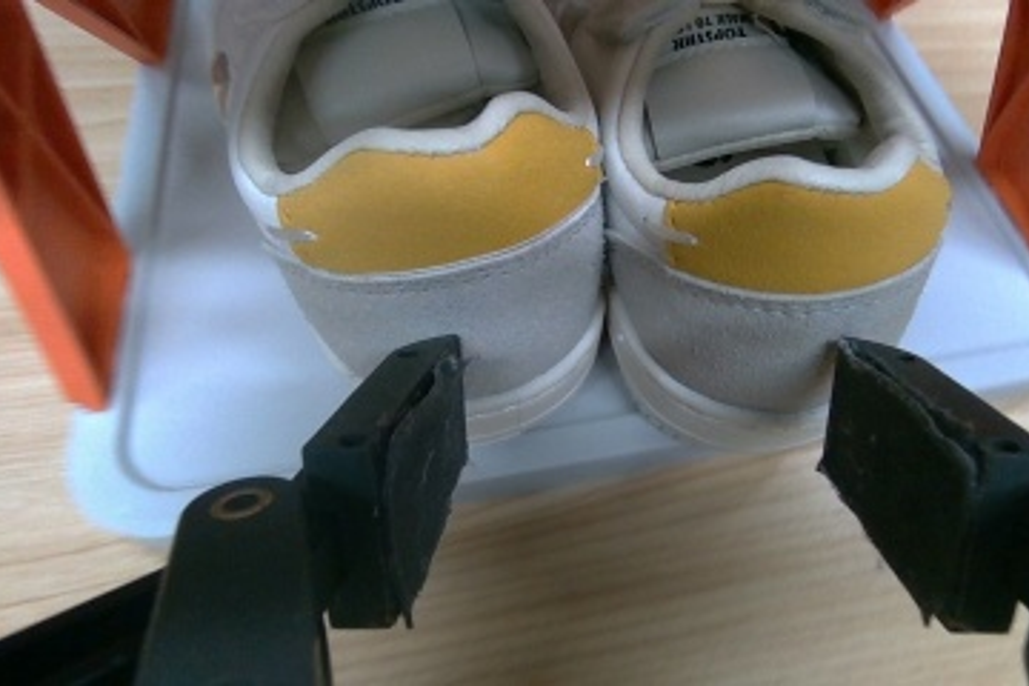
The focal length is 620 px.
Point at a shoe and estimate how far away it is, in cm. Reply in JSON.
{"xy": [413, 150], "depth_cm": 7.7}
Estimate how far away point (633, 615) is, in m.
0.129
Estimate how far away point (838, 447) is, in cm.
9.5
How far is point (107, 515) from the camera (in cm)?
12.0
